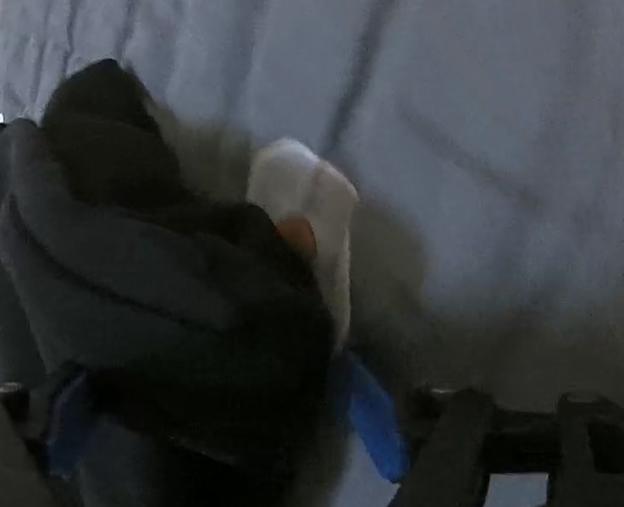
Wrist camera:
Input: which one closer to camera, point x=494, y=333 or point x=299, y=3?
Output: Point x=494, y=333, I think.
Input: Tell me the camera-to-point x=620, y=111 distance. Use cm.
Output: The camera is 10.7 cm from point x=620, y=111.
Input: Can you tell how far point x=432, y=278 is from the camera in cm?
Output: Maybe 13.8 cm.
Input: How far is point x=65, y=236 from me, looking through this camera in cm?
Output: It's roughly 14.2 cm from the lens.
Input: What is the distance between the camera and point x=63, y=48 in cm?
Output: Its depth is about 35.6 cm.
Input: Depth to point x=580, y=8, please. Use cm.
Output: The camera is 11.3 cm from point x=580, y=8.
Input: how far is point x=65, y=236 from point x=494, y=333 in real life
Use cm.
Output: Best guess: 10.0 cm.
